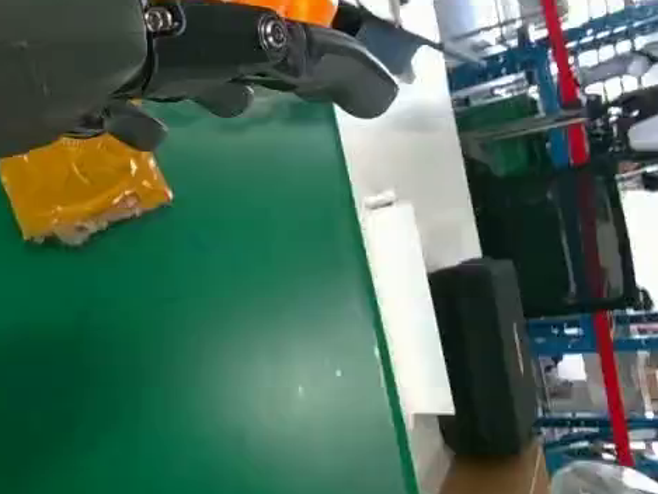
farthest of pixel <512, 439> and pixel <606, 176>: Pixel <606, 176>
farthest of pixel <173, 149> and pixel <480, 350>: Pixel <480, 350>
pixel <479, 282>–pixel <480, 350> distance: 93mm
depth to pixel <479, 282>: 867mm
